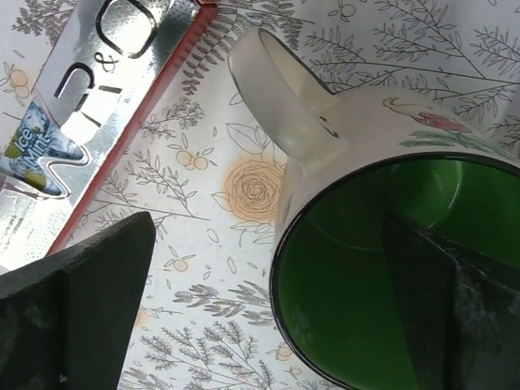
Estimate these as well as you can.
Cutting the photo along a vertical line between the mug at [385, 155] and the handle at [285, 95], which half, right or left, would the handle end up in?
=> left
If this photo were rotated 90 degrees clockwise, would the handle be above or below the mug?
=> above
